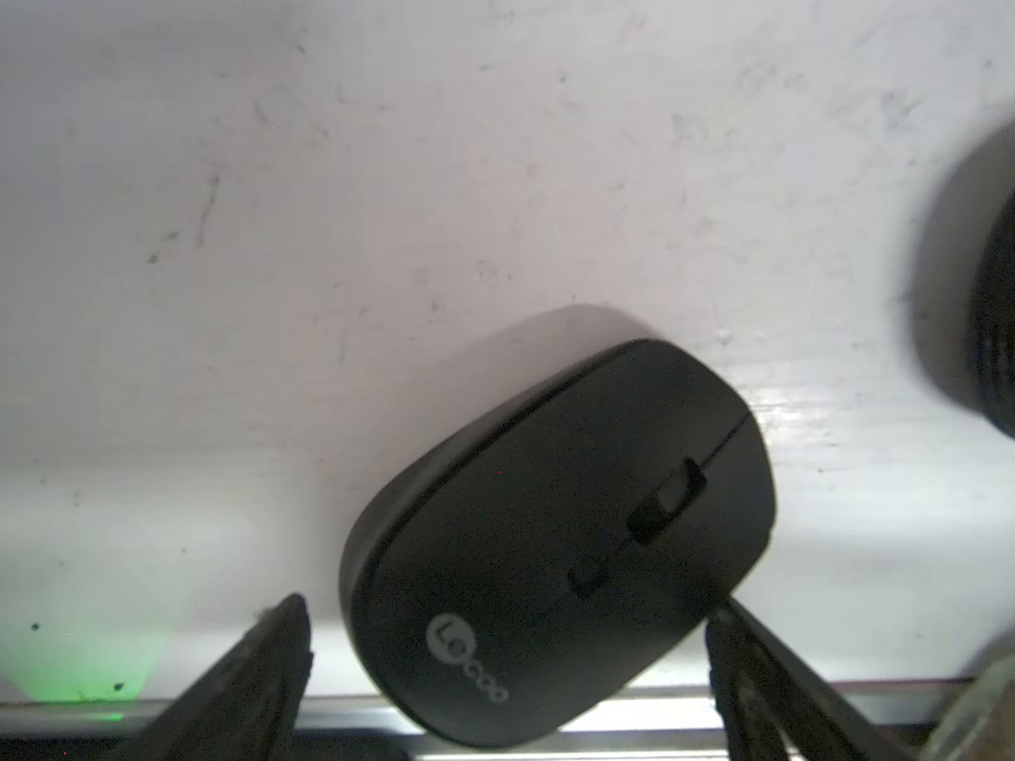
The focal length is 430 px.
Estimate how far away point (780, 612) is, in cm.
10.8
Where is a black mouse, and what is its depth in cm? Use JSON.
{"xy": [554, 545], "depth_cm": 8.0}
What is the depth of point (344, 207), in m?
0.09
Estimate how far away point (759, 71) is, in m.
0.08
